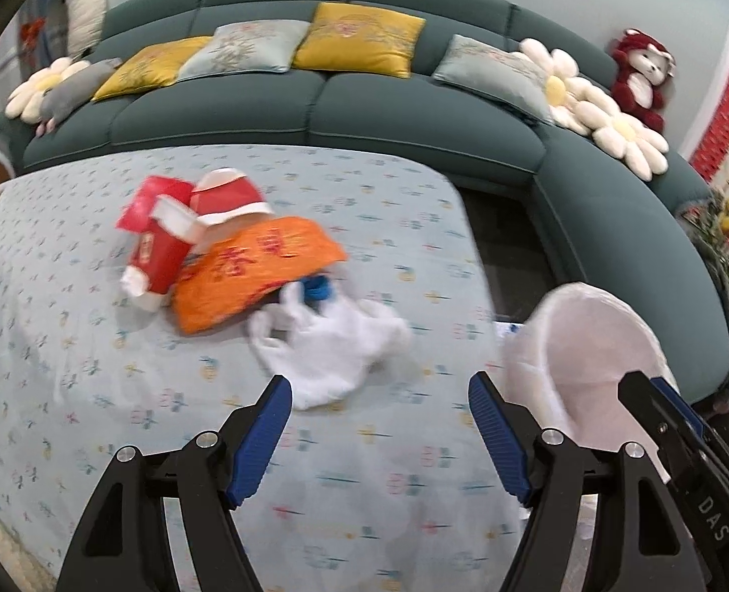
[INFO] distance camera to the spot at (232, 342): 222 millimetres
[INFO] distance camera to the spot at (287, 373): 210 millimetres
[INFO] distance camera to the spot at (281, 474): 171 millimetres
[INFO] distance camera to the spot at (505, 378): 227 millimetres
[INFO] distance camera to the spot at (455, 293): 276 millimetres
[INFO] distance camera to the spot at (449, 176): 858 millimetres
